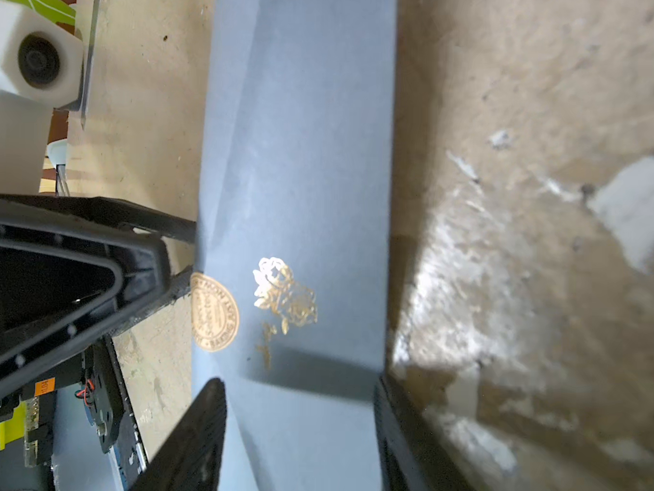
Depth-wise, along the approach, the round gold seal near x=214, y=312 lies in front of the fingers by 0.9 inches.
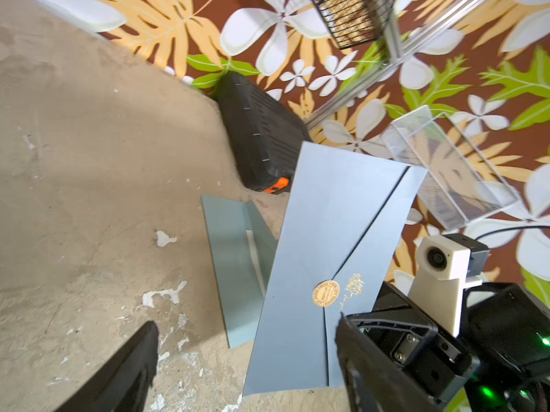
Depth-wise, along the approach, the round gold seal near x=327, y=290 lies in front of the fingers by 3.2 inches.
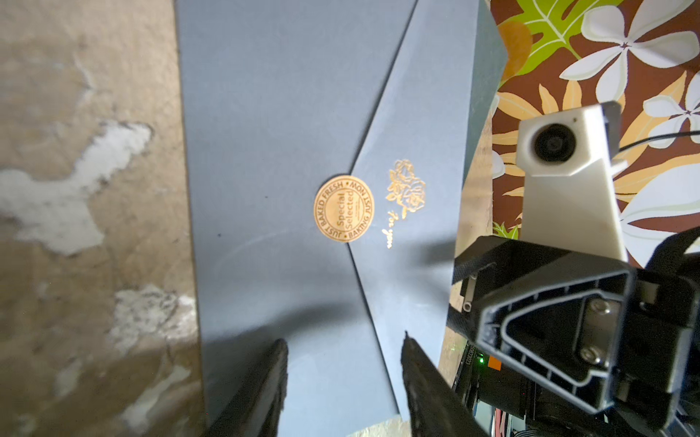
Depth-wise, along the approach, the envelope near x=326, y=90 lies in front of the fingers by 1.6 inches.
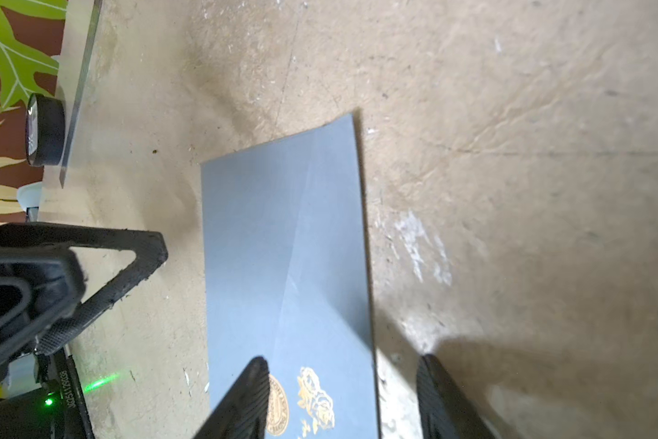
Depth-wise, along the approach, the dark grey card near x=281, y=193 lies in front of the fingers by 2.4 inches.
